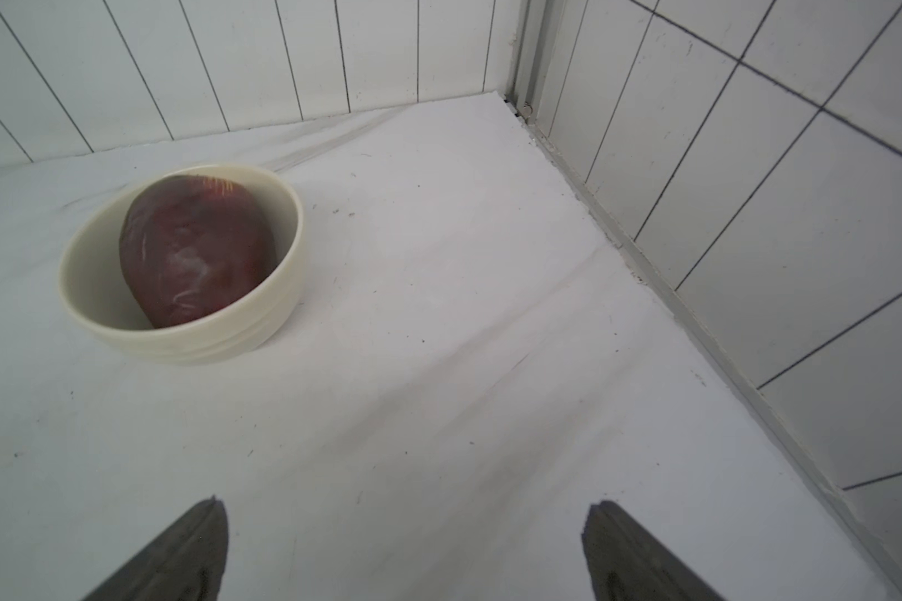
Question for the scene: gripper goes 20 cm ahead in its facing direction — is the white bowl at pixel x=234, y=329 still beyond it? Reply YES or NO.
NO.
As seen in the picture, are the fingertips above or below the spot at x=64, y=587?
Above.
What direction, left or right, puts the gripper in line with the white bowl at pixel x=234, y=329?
left
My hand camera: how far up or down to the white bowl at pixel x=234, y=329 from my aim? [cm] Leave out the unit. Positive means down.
-0.6
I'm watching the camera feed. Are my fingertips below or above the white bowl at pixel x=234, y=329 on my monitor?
Below.
